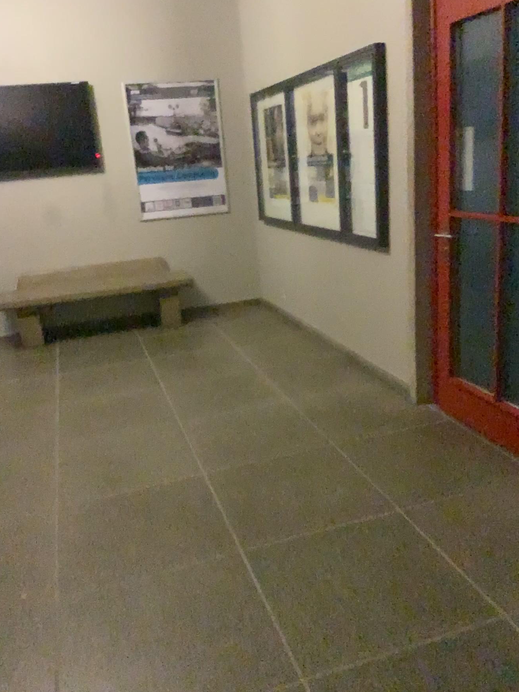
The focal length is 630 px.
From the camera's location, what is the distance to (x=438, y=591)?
2.16 m

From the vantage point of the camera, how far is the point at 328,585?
7.34ft

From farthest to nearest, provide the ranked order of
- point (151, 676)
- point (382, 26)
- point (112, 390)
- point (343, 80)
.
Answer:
point (112, 390) > point (343, 80) > point (382, 26) > point (151, 676)

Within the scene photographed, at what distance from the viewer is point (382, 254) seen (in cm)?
381

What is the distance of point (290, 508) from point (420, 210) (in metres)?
1.69

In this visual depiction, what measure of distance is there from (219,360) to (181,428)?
1.15 m

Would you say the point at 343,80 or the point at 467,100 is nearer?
the point at 467,100

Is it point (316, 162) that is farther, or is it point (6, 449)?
point (316, 162)

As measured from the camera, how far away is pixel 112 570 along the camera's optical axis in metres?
2.42

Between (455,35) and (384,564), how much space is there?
8.51 ft

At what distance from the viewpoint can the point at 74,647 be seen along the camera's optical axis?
6.76 ft

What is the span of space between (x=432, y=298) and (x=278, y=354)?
1547mm

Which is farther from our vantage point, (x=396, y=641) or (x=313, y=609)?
(x=313, y=609)

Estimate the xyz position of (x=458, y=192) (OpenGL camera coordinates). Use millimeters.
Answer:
(1009, 779, -3195)

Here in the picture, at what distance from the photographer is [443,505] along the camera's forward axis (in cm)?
265

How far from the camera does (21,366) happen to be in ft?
16.4

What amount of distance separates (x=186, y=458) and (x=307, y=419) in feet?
2.44

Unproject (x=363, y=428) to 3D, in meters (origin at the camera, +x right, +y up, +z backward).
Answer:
(0.56, -0.44, -3.43)

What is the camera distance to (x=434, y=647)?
1.92 metres

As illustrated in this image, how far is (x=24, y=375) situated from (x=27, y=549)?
2.41 metres

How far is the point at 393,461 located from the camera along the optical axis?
305 cm

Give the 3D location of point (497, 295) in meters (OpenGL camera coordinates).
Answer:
(1.09, 0.23, -2.91)

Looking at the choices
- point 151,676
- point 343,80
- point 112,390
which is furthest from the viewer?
point 112,390
